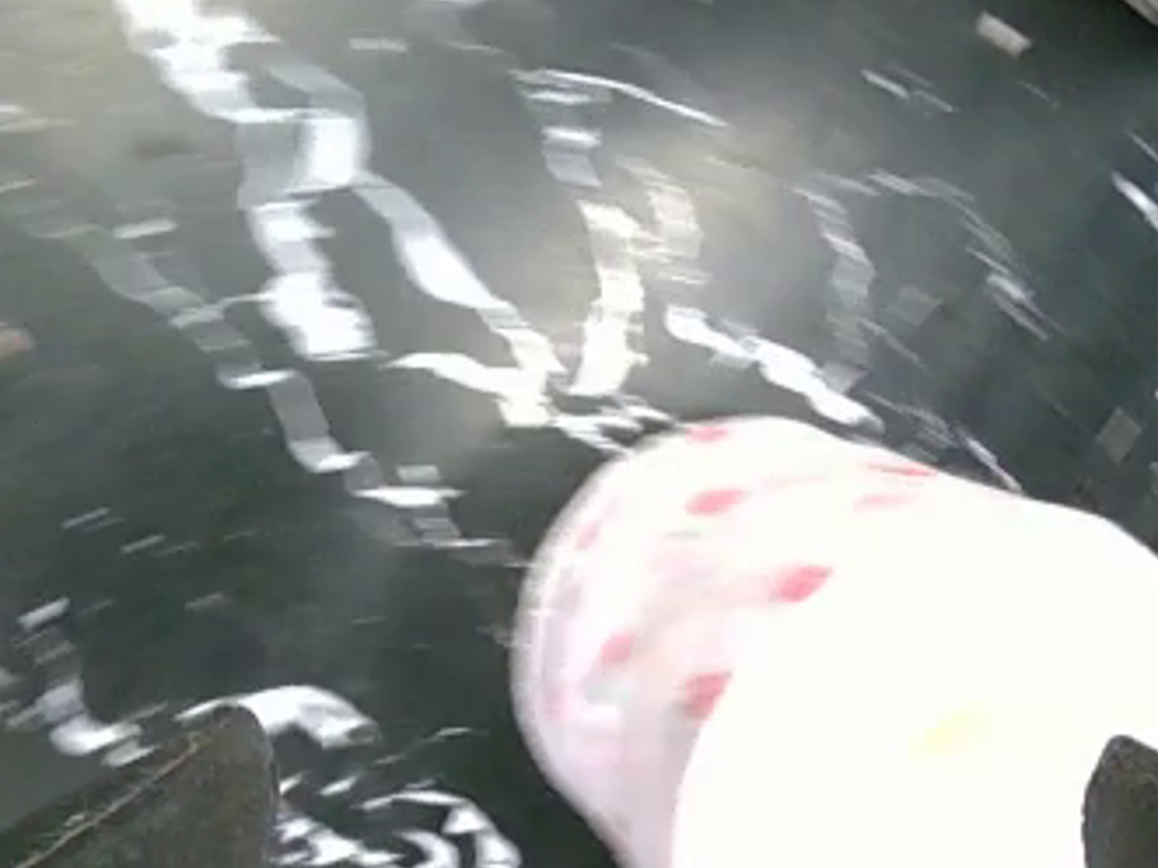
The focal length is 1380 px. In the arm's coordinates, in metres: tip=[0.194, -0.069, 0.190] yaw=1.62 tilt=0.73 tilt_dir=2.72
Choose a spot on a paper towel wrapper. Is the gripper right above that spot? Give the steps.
Paper towel wrapper: at (827, 677)
Where the gripper would land: (390, 511)
Gap right in the image ≈ 0.049 m
Gap up in the image ≈ -0.011 m
Image right, in the arm's axes = (cos(yaw), sin(yaw)) = (cos(1.62), sin(1.62)) = (-0.049, 0.999)
Image up, in the arm's axes = (-sin(yaw), cos(yaw)) = (-0.999, -0.049)
Move = gap right × image right + gap up × image up = 0.049 × (-0.049, 0.999) + (-0.011) × (-0.999, -0.049) = (0.009, 0.049) m
Goal = tip + move = (0.194, -0.069) + (0.009, 0.049) = (0.203, -0.020) m
Distance to move = √(0.009² + 0.049²) = 0.050 m
Lined up (within 0.02 m)? 0.050 ≥ 0.02, so no
